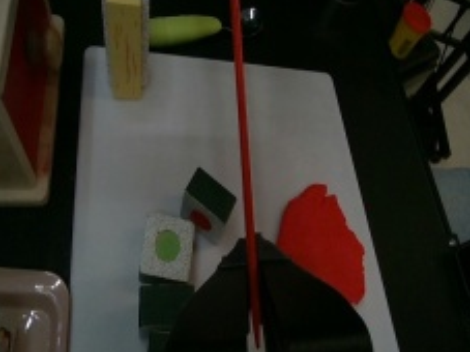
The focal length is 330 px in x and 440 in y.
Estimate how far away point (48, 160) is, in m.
0.26
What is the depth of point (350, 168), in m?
0.35
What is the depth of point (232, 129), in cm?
32.6
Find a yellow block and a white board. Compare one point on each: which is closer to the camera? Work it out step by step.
Yellow block: pixel (123, 11), depth ≈ 24.6 cm
White board: pixel (135, 158), depth ≈ 28.8 cm
Depths: 24.6 < 28.8
Closer: yellow block
